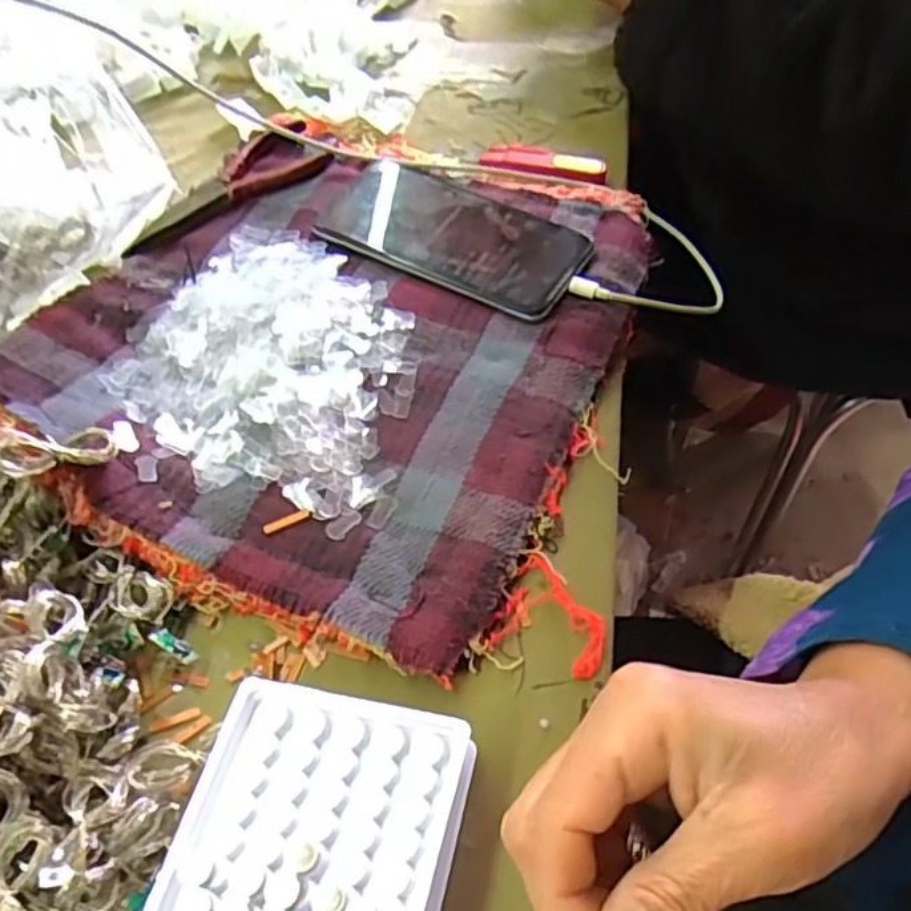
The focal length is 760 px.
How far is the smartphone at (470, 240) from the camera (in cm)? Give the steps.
Edge pixels: (338, 194), (570, 288)
True size across the view: about 15.1 cm
Size in the image = sqrt((570 - 338)^2 + (288 - 194)^2) = 250 px
Depth = focal length * true size / size in the image = 760 * 15.1 / 250 = 45.9 cm
